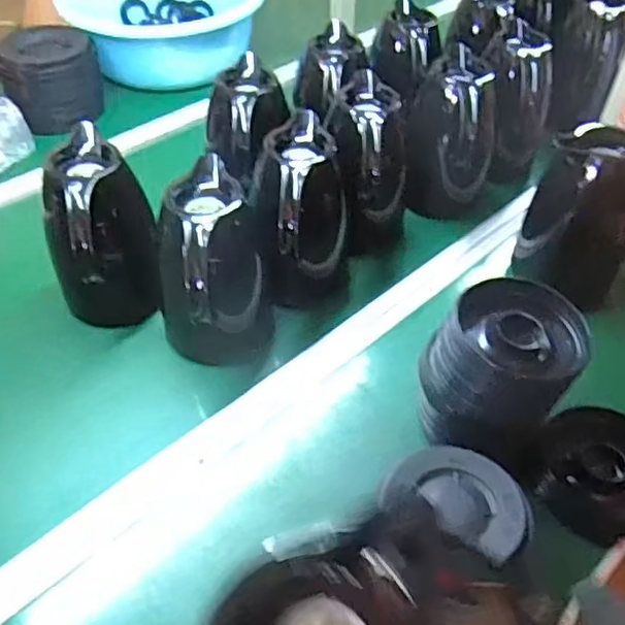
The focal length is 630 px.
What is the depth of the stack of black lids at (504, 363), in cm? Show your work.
Opposite edges: (550, 287), (442, 444)
Physical size ≈ 18.9 cm
Apparent size = √((550 − 442)² + (444 − 287)²) = 191 px
Distance from the camera = focal length × physical size / apparent size = 630 × 18.9 / 191 = 62.3 cm
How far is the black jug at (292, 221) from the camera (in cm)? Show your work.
Opposite edges: (283, 124), (321, 302)
Physical size ≈ 21.7 cm
Apparent size = √((321 − 283)² + (302 − 124)²) = 182 px
Distance from the camera = focal length × physical size / apparent size = 630 × 21.7 / 182 = 75.1 cm
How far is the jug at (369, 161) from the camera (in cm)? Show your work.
Opposite edges: (359, 70), (374, 252)
Physical size ≈ 23.8 cm
Apparent size = √((374 − 359)² + (252 − 70)²) = 183 px
Distance from the camera = focal length × physical size / apparent size = 630 × 23.8 / 183 = 81.9 cm
